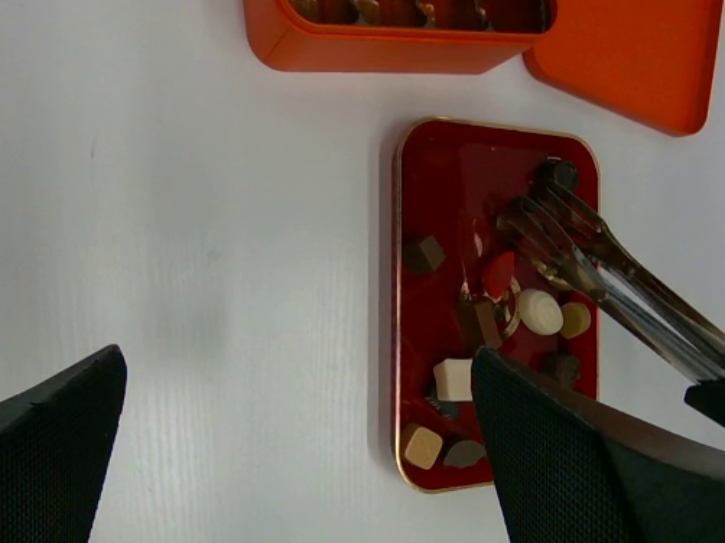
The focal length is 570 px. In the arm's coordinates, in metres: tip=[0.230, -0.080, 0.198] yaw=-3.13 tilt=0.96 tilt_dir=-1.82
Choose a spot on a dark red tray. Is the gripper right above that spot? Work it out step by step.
Dark red tray: pixel (458, 171)
Where the gripper would land: (186, 337)
Error right in the image ≈ 0.180 m
Error up in the image ≈ 0.110 m
Image right, in the arm's axes = (cos(yaw), sin(yaw)) = (cos(-3.13), sin(-3.13)) = (-1.000, -0.012)
Image up, in the arm's axes = (-sin(yaw), cos(yaw)) = (0.012, -1.000)
Move = error right × image right + error up × image up = 0.180 × (-1.000, -0.012) + 0.110 × (0.012, -1.000) = (-0.179, -0.112) m
Goal = tip + move = (0.230, -0.080) + (-0.179, -0.112) = (0.051, -0.192) m
Distance to move = √((-0.179)² + (-0.112)²) = 0.211 m
Lined up (within 0.02 m)? 0.211 ≥ 0.02, so no
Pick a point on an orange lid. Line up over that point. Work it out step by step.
Orange lid: pixel (631, 41)
Where the gripper would land: (186, 337)
Error right in the image ≈ 0.342 m
Error up in the image ≈ 0.228 m
Image right, in the arm's axes = (cos(yaw), sin(yaw)) = (cos(-3.13), sin(-3.13)) = (-1.000, -0.012)
Image up, in the arm's axes = (-sin(yaw), cos(yaw)) = (0.012, -1.000)
Move = error right × image right + error up × image up = 0.342 × (-1.000, -0.012) + 0.228 × (0.012, -1.000) = (-0.339, -0.232) m
Goal = tip + move = (0.230, -0.080) + (-0.339, -0.232) = (-0.109, -0.312) m
Distance to move = √((-0.339)² + (-0.232)²) = 0.411 m
Already lined up (within 0.02 m)? 0.411 ≥ 0.02, so no
